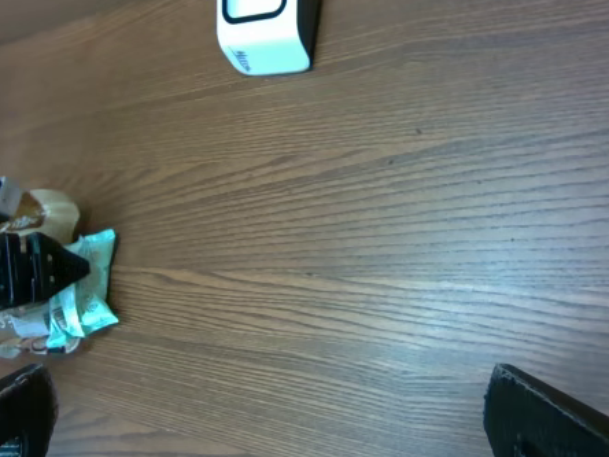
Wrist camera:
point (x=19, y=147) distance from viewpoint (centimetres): 63.4
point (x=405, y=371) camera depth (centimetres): 36.6
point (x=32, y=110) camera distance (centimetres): 63.9
